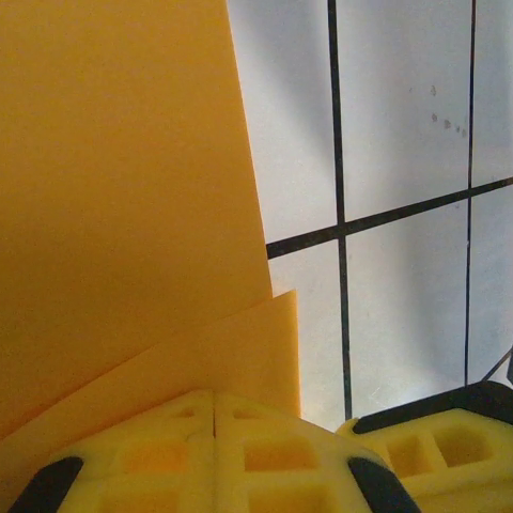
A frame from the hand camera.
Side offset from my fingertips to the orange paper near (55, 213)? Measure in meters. Lining my fingers up with the orange paper near (55, 213) takes a sideways move of 0.025 m to the left.
